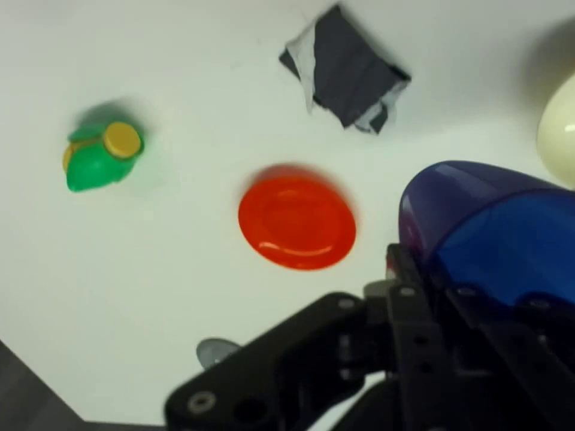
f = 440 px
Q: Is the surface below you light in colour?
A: Yes, it's white.
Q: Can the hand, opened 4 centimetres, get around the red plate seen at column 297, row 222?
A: No
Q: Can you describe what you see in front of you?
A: I'm looking down at a white surface with several small items spread across it, including a shiny red oval dish, a green and yellow object, and a crumpled dark grey piece of material. A blue dish-like object is at my black gripper on the right, and a pale rounded item is partly visible at the right edge. Part of a shiny metallic object also shows near the bottom, beside the gripper.
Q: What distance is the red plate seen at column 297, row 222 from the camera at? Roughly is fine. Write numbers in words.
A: Thirty-five centimetres
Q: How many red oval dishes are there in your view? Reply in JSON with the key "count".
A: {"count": 1}
